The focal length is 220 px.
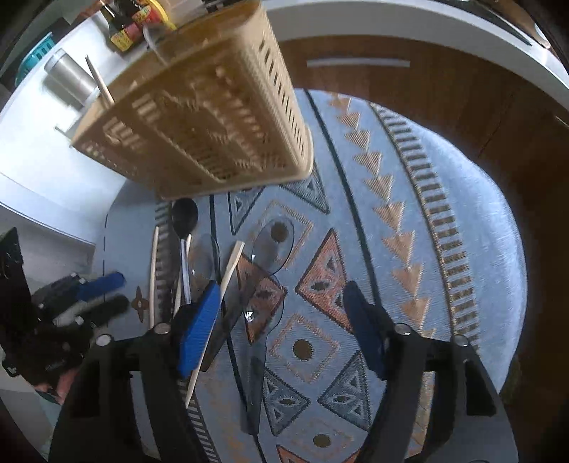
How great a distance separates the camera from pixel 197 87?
0.329 feet

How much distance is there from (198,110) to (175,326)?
12.5 cm

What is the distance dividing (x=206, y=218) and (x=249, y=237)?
0.190ft

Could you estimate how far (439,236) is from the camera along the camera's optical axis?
0.513 feet

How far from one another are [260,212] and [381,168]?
0.123 m

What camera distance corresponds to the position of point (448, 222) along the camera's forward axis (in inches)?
6.15

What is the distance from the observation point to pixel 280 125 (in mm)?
147

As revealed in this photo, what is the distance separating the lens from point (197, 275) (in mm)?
211

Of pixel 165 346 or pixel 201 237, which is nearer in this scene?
pixel 165 346

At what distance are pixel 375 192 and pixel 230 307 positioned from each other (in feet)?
0.555

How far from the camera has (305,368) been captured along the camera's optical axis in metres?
0.161

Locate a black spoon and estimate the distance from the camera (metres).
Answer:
[185,213], 0.218 metres

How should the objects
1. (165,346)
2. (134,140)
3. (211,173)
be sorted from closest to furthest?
(165,346), (134,140), (211,173)

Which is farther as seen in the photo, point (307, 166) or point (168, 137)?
point (307, 166)

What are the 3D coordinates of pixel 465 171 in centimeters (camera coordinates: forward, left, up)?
(16.1, -18.7, 6.3)

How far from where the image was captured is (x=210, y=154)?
17.2cm

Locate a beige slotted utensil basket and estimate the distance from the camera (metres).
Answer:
(199, 117), 0.127 metres

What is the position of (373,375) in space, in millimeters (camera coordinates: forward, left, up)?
(144, -76, -121)

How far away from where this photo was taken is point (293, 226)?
19.5 cm
